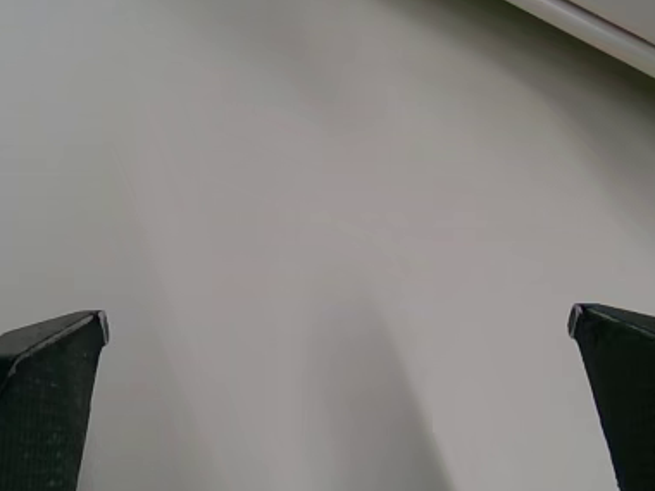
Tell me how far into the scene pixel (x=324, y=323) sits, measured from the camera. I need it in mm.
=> 154 millimeters.
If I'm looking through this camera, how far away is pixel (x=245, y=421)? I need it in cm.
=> 13.8 centimeters.
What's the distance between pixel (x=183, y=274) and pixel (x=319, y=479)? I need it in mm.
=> 59 millimeters.
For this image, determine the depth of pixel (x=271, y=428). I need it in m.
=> 0.137 meters.
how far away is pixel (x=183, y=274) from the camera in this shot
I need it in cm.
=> 16.1 centimeters.
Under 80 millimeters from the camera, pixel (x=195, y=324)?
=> No.
